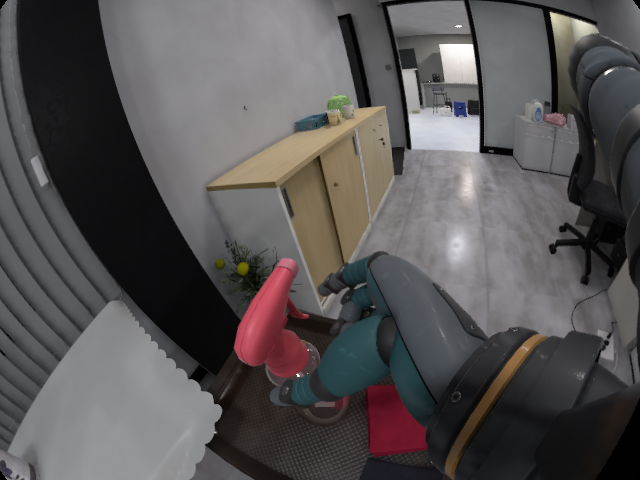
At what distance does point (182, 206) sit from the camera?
91.4cm

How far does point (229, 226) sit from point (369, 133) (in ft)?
3.874

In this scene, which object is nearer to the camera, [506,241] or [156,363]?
[156,363]

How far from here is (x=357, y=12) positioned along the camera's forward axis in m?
2.173

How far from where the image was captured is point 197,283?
0.812m

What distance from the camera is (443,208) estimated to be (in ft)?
5.792

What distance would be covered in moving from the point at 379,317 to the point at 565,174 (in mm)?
3399

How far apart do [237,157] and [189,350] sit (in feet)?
3.128

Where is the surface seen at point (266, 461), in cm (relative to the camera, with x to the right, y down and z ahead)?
(-7.9, 32.5, 23.5)

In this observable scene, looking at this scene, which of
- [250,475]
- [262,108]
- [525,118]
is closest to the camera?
[250,475]

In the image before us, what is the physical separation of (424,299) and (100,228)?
0.779 m

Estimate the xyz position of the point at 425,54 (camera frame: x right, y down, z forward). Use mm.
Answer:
(3558, -6256, 5739)

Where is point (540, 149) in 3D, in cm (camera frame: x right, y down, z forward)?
(250.2, -102.7, 172.7)

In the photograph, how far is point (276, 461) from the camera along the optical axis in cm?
23.5

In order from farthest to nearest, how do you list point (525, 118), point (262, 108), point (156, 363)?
point (525, 118), point (262, 108), point (156, 363)

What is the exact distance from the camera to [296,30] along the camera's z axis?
1336 mm

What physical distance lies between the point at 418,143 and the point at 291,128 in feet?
8.381

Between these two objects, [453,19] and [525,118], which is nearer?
[525,118]

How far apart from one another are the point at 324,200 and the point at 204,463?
1.428 metres

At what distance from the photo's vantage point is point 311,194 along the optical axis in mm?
1069

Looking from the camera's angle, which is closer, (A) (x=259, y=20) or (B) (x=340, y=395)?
(B) (x=340, y=395)

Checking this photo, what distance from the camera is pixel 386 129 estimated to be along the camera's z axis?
6.577ft

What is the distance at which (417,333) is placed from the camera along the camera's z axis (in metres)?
0.076
